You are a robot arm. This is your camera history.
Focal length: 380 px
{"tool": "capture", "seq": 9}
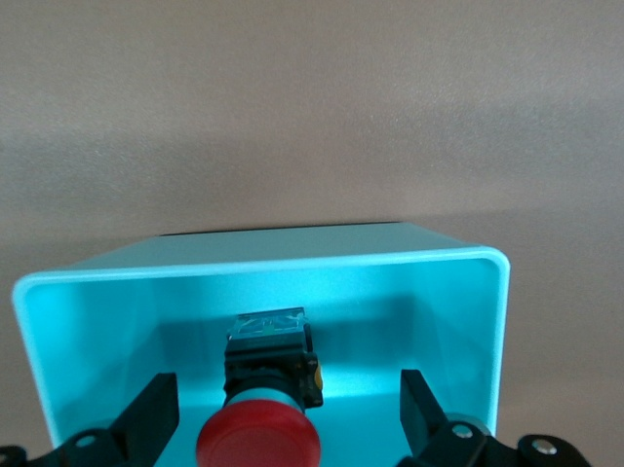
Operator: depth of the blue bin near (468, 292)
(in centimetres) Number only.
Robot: 13
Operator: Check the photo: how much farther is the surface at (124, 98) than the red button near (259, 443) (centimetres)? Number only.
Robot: 5
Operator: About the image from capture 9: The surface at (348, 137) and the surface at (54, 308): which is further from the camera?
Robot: surface at (348, 137)
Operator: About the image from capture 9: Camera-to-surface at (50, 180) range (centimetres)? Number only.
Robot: 17
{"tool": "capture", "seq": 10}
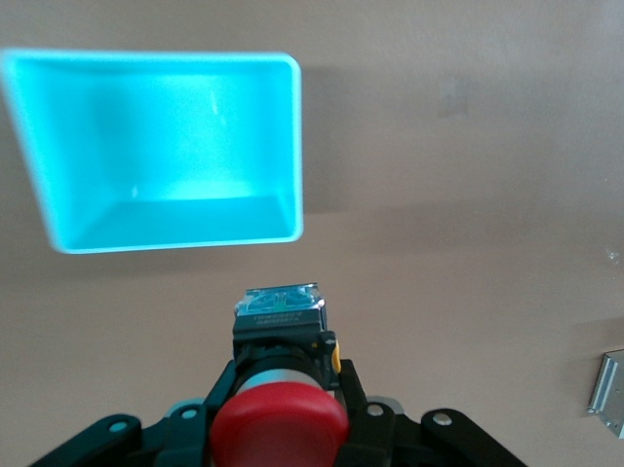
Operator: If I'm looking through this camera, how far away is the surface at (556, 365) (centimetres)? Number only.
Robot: 43
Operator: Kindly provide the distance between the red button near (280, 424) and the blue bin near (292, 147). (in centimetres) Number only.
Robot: 16
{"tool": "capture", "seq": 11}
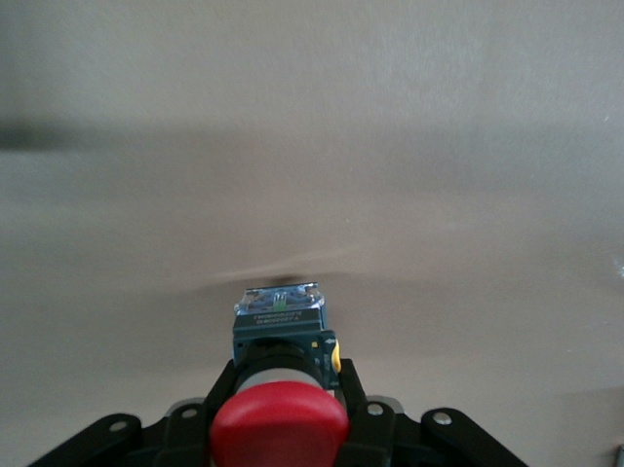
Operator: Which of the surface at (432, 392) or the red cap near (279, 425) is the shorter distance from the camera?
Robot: red cap near (279, 425)
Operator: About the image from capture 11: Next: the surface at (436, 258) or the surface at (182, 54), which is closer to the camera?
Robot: surface at (182, 54)
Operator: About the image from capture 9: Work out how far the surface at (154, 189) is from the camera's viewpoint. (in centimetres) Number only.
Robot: 17
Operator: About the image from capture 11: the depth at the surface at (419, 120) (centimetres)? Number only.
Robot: 17
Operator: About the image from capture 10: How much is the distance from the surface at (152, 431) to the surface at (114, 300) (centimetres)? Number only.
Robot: 23
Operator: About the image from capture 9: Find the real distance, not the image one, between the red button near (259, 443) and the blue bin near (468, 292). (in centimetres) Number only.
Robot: 8
